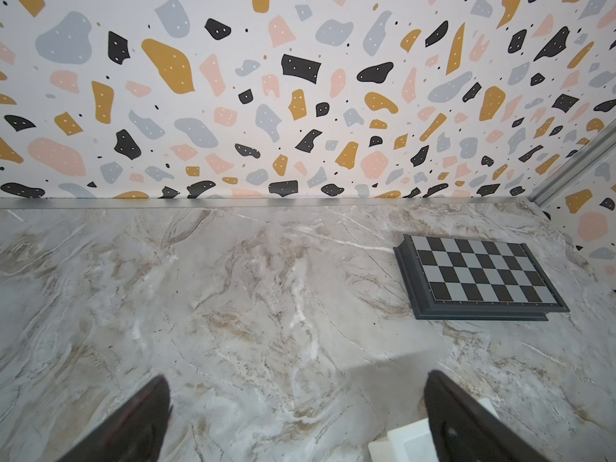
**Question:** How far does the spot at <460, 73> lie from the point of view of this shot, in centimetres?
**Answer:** approximately 39.7 centimetres

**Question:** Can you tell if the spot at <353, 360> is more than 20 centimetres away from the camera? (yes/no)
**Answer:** yes

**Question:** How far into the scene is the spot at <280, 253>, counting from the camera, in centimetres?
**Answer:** approximately 40.4 centimetres

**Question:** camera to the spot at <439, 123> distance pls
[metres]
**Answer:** approximately 0.457 metres

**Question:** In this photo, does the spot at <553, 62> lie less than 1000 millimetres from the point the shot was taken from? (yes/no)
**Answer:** yes

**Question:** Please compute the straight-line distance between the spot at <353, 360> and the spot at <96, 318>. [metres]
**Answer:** approximately 0.319 metres

